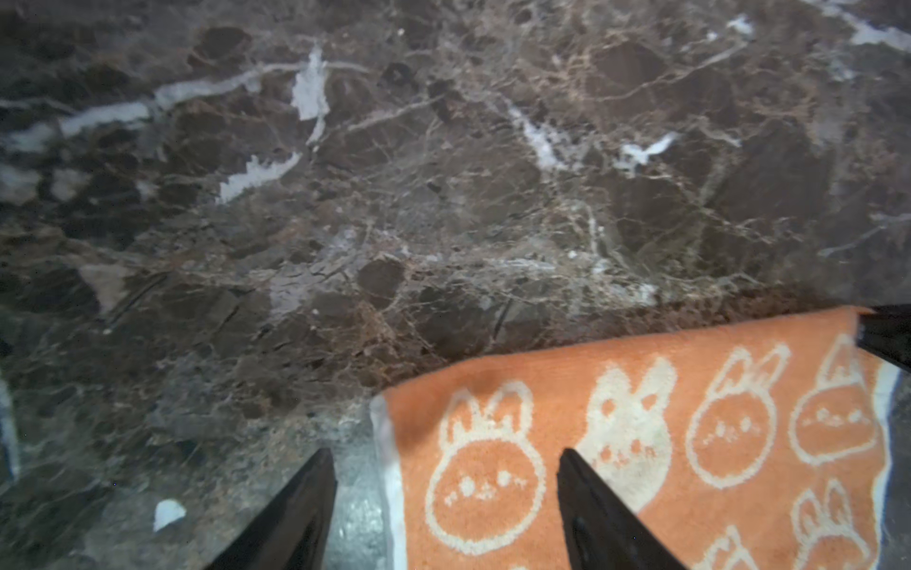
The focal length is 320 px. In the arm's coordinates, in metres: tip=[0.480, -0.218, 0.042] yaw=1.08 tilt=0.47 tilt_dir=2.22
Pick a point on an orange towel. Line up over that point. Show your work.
Orange towel: pixel (729, 426)
Where the gripper would land: (429, 436)
Gap right in the picture: about 0.140 m
Gap up in the picture: about -0.012 m, ignoring height (the point only appears above the landing spot because of the viewpoint)
Picture right, in the arm's axes = (cos(yaw), sin(yaw)) = (cos(1.08), sin(1.08)) = (0.471, 0.882)
Picture up, in the arm's axes = (-sin(yaw), cos(yaw)) = (-0.882, 0.471)
Move = gap right * picture right + gap up * picture up = 0.140 * (0.471, 0.882) + (-0.012) * (-0.882, 0.471) = (0.077, 0.118) m
Target = tip + move = (0.480, -0.218) + (0.077, 0.118) = (0.557, -0.100) m
Distance to move = sqrt(0.077^2 + 0.118^2) = 0.141 m
Lined up before the move (within 0.02 m)? 0.141 >= 0.02, so no
